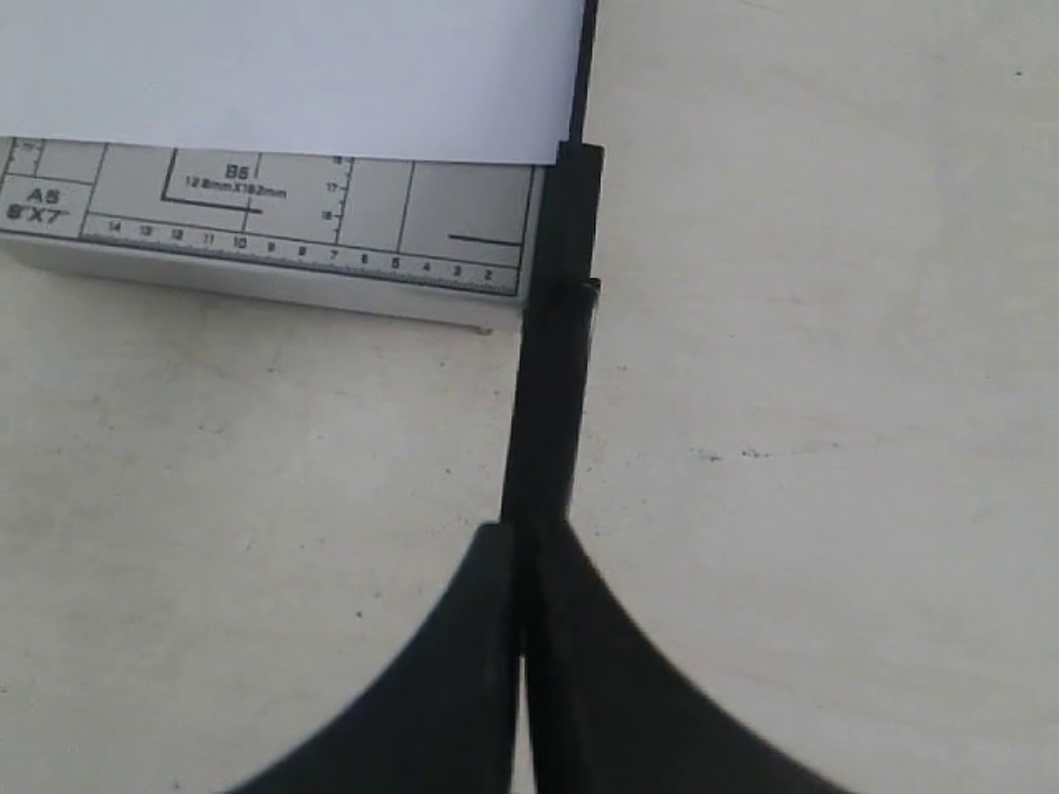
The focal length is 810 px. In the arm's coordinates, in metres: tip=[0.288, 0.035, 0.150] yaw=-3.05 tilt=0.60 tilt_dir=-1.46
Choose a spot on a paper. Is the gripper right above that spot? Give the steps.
Paper: pixel (465, 81)
Where the gripper would land: (518, 570)
Gap right in the picture ~ -0.022 m
Gap up in the picture ~ 0.165 m
Picture right, in the arm's axes = (cos(yaw), sin(yaw)) = (cos(-3.05), sin(-3.05)) = (-0.996, -0.091)
Picture up, in the arm's axes = (-sin(yaw), cos(yaw)) = (0.091, -0.996)
Move = gap right * picture right + gap up * picture up = -0.022 * (-0.996, -0.091) + 0.165 * (0.091, -0.996) = (0.037, -0.162) m
Target = tip + move = (0.288, 0.035) + (0.037, -0.162) = (0.325, -0.127) m
Length of the move = sqrt(0.037**2 + (-0.162)**2) = 0.166 m
Lined up (within 0.02 m)? 0.166 >= 0.02, so no
